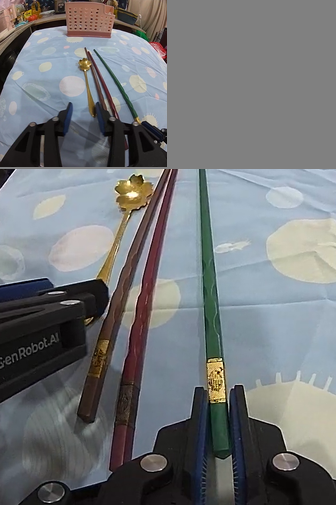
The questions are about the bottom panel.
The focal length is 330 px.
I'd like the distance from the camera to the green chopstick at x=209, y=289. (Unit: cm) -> 16.3 centimeters
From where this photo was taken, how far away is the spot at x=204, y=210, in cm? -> 20.1 centimeters
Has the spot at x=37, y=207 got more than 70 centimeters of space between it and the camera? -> no
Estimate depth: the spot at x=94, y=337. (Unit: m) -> 0.172 meters
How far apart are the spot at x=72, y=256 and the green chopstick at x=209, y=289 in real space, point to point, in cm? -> 10.8 centimeters
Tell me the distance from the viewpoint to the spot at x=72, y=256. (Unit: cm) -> 21.8 centimeters
